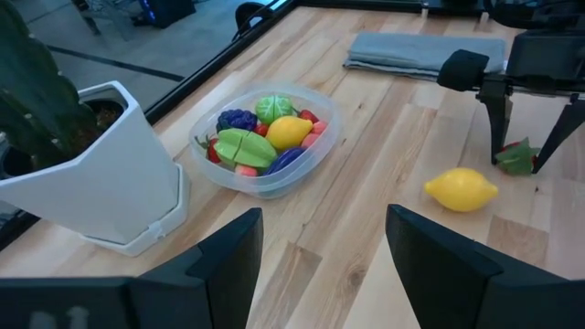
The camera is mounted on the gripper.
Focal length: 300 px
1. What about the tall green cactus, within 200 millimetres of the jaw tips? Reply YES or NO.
NO
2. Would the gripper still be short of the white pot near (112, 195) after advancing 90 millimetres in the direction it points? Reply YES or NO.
YES
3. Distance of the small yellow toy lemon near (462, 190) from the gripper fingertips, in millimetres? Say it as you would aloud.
two hundred thirty millimetres
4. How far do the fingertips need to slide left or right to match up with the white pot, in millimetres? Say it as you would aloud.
one hundred seventy-seven millimetres to the left
